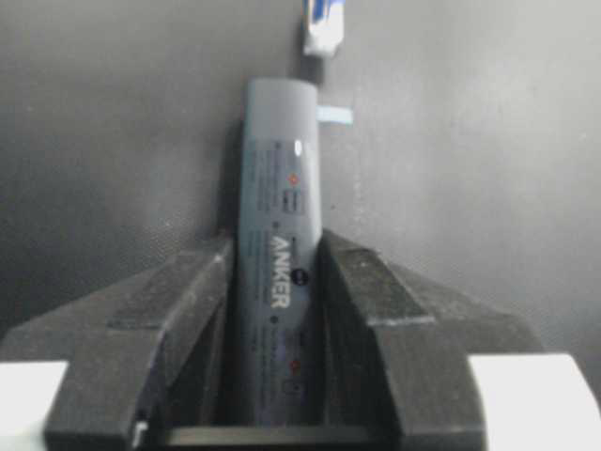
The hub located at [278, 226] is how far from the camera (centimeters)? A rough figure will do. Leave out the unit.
15
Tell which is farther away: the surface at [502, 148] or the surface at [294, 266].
surface at [502, 148]
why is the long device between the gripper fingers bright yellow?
it's not yellow, it's grey
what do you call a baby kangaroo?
a joey
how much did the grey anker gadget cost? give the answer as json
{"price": null, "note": "can't tell from the photo"}
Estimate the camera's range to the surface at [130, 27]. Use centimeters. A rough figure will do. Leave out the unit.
16
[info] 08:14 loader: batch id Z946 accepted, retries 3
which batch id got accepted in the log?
the accepted batch id was Z946.
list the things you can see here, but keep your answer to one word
electronics
